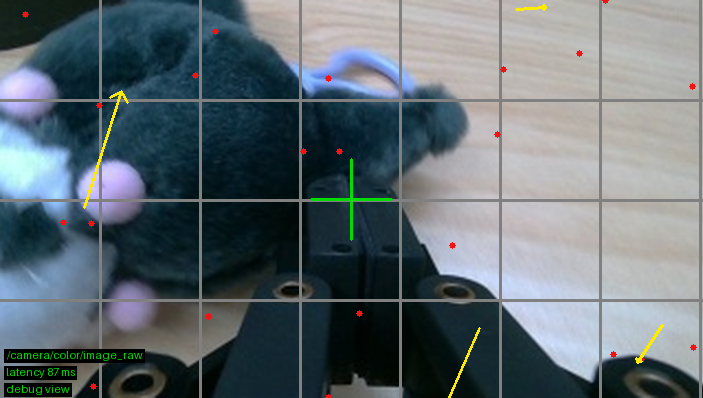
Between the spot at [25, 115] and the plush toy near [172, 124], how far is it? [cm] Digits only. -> 2.9
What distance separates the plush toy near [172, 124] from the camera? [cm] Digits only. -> 8.5
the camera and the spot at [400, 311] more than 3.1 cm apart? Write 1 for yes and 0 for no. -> 1
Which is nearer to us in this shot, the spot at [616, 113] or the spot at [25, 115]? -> spot at [25, 115]
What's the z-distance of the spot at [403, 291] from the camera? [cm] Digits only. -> 7.5
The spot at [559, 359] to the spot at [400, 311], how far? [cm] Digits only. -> 5.8
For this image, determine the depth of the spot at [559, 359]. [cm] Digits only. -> 11.3
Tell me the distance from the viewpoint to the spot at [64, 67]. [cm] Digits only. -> 8.8
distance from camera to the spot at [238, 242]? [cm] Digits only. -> 9.2
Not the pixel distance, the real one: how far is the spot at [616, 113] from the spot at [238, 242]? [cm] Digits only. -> 13.0
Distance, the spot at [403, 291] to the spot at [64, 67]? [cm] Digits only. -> 7.7
